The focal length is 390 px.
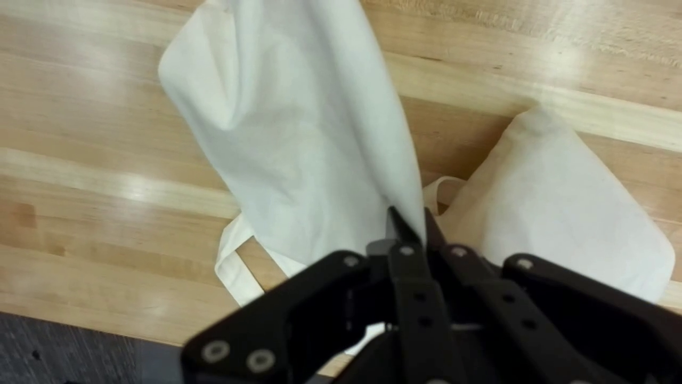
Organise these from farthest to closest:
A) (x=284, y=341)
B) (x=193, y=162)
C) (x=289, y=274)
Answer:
(x=289, y=274) > (x=193, y=162) > (x=284, y=341)

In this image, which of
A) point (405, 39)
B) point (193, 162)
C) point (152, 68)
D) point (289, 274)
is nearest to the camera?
point (405, 39)

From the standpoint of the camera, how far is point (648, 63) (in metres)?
0.252

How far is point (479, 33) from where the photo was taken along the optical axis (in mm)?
252

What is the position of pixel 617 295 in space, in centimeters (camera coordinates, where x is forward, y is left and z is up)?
(10.6, -7.4, -2.8)

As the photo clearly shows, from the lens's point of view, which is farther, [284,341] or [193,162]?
[193,162]

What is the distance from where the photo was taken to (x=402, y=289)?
99mm

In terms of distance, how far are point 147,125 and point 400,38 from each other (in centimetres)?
19.8

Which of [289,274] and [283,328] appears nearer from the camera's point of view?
[283,328]

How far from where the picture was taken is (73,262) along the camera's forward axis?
14.57 inches

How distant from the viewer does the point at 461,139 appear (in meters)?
0.285

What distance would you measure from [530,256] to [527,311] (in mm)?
35

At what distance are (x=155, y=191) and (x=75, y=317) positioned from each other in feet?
0.637

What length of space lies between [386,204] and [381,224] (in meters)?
0.013

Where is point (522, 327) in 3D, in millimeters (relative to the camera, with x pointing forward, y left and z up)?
(86, -40, -30)

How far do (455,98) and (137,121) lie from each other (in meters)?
0.236

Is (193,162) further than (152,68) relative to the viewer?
Yes

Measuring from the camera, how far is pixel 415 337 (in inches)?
3.19

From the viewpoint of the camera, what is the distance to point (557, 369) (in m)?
0.072

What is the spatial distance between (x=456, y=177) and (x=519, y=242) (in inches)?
3.78

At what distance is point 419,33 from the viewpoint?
254mm

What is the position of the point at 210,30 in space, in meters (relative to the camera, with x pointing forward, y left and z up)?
(0.242, 0.081, 0.100)

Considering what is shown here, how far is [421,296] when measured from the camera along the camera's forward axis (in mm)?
96
